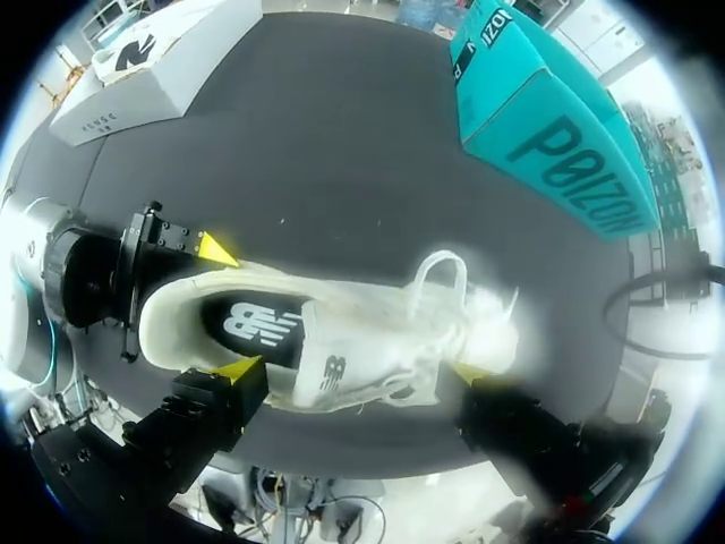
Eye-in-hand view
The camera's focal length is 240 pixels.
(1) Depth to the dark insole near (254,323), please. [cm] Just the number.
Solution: 16.5
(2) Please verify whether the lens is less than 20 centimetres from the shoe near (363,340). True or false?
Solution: True
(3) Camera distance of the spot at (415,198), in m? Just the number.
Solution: 0.224
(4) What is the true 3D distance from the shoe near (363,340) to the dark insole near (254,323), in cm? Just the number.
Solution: 9.7
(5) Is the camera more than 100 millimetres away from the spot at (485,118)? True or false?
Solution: True
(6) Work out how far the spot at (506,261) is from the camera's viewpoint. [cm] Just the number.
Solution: 23.6
